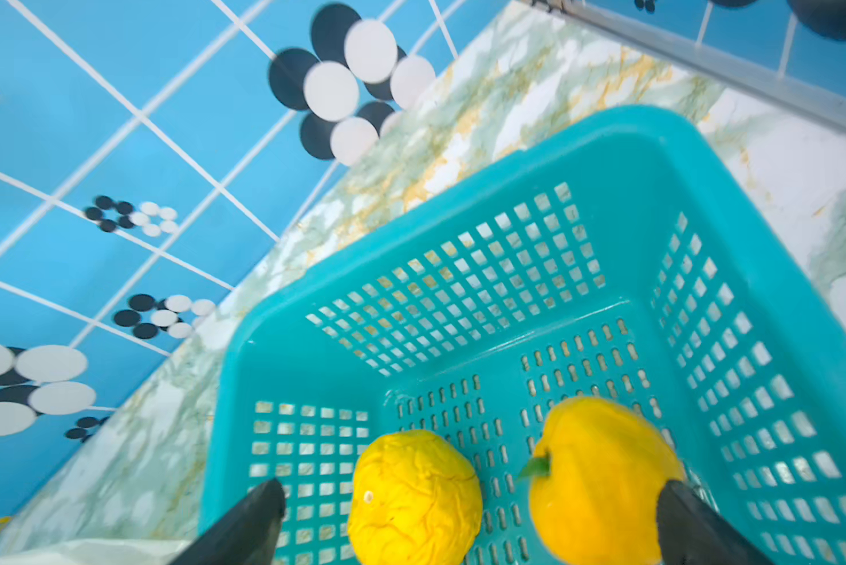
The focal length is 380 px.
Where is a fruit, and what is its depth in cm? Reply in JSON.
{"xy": [414, 520], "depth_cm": 17.4}
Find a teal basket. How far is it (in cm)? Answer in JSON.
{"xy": [597, 272], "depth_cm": 21.9}
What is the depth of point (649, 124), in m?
0.15
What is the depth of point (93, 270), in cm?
39.4
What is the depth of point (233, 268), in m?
0.46
